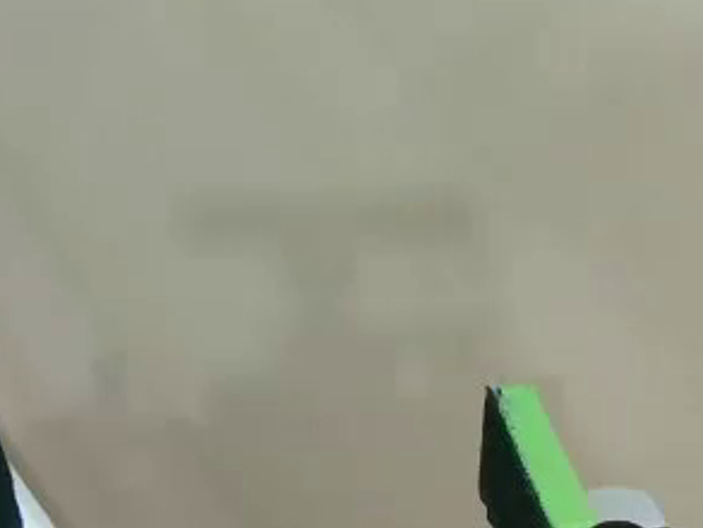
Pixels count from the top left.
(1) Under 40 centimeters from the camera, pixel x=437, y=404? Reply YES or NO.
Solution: YES
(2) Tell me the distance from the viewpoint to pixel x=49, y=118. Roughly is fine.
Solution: About 25 centimeters
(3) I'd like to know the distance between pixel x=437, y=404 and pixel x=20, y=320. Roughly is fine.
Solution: About 12 centimeters
